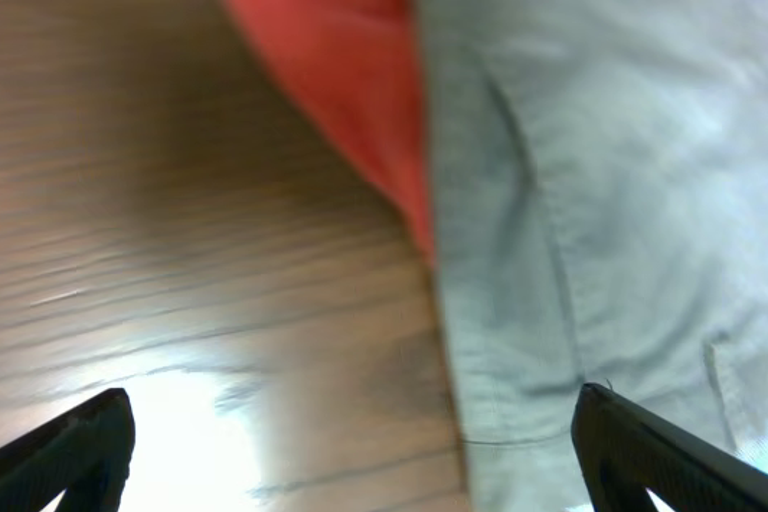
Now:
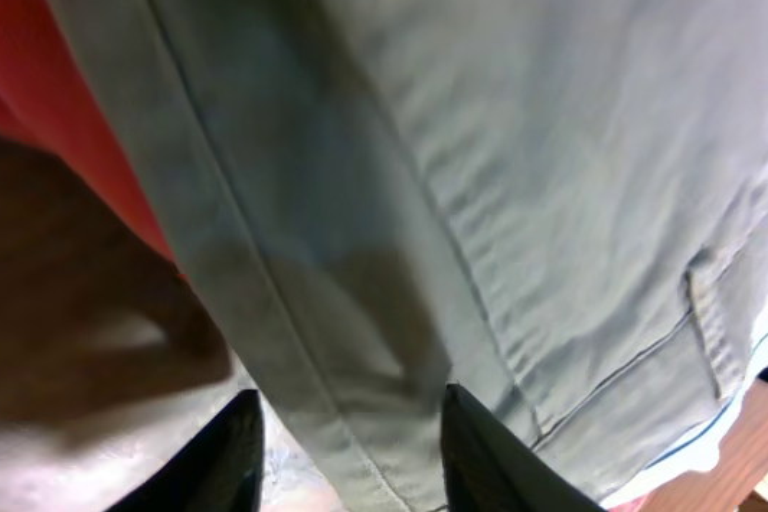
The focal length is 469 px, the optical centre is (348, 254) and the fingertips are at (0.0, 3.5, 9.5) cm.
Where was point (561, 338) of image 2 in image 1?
[612, 351]
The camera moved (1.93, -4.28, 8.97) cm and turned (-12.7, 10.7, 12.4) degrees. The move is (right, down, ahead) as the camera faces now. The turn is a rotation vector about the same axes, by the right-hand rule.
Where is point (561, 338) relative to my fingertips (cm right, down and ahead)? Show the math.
Match in image 1: (612, 351)
Lens distortion: small
Without the rotation = (612, 351) rotated by (12.7, -10.7, -12.4) degrees = (508, 198)
Disparity in y = 198 − 338 = -140 px
Pixels from centre = 198 − 254 = -56 px
Depth = (focal length × move down − pixels from centre × move ahead) ÷ disparity = (469 × (-4.28) − (-56) × 8.97) ÷ (-140) = (-2007.32 − (-502.32)) ÷ (-140) = -1505 ÷ (-140) = 10.8 cm
Right of the camera = (x − centre x) × depth ÷ focal length = (561 − 348) × 10.8 ÷ 469 = 4.9 cm
Down from the camera = (y − centre y) × depth ÷ focal length = (338 − 254) × 10.8 ÷ 469 = 1.9 cm
Offset = (right, down, depth) − fingertips = (4.9, 1.9, 10.8) − (0.0, 3.5, 9.5) = (4.9, -1.6, 1.3) cm
Between the fingers? no
